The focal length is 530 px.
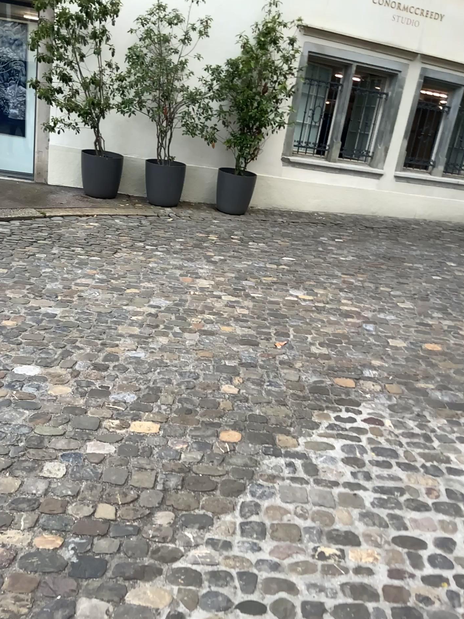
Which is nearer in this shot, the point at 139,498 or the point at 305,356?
the point at 139,498

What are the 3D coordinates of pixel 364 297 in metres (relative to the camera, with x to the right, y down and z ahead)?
(1.11, -0.10, 4.38)

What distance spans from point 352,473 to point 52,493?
1.17 metres

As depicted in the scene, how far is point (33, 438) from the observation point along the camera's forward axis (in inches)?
84.1

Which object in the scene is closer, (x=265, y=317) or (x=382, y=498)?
(x=382, y=498)

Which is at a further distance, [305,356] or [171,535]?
[305,356]

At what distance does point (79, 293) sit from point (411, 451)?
7.96ft

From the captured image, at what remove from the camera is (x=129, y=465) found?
2045 mm

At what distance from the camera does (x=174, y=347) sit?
3.09m

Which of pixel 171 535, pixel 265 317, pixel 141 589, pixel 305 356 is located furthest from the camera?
pixel 265 317

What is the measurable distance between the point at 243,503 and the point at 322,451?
1.66 ft

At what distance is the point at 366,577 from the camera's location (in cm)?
167

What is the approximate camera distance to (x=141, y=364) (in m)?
2.85

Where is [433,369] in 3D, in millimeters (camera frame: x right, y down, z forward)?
(1231, 366, 3212)

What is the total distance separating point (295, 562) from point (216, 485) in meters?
0.43

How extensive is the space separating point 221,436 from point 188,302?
1611 millimetres

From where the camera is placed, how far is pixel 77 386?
2.56 m

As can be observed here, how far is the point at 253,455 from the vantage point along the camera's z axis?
220 cm

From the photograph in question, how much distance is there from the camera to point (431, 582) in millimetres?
1686

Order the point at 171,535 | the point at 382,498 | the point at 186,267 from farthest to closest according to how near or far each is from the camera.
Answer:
1. the point at 186,267
2. the point at 382,498
3. the point at 171,535

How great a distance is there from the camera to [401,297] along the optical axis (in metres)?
4.51

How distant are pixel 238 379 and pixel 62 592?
1.47m

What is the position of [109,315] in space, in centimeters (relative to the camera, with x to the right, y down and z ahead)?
(-79, 4, 341)
